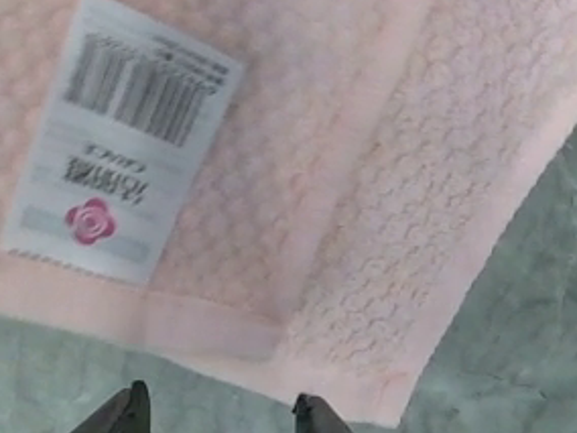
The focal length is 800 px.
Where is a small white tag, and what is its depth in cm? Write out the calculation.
Pixel: (141, 96)
Edge pixels: (74, 265), (166, 25)
Apparent span = sqrt((166 - 74)^2 + (265 - 25)^2) = 257 px
Physical span ≈ 4.9 cm
Distance = focal length * physical span / apparent span = 800 * 4.9 / 257 = 15.3 cm
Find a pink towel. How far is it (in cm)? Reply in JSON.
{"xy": [407, 98], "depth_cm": 15.4}
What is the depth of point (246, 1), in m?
0.141
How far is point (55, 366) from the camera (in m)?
0.178
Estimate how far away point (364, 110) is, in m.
0.154
